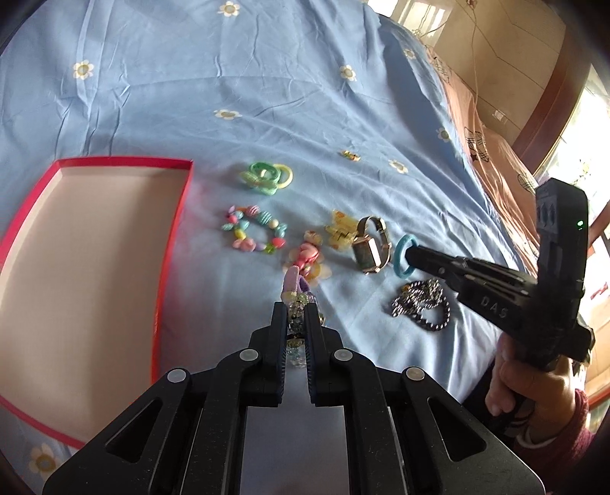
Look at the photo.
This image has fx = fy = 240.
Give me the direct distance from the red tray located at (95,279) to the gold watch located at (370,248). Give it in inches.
10.6 inches
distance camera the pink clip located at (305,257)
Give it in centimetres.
22.4 centimetres
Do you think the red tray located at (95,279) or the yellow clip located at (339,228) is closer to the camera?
the red tray
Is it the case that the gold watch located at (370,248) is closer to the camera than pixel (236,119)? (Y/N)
Y
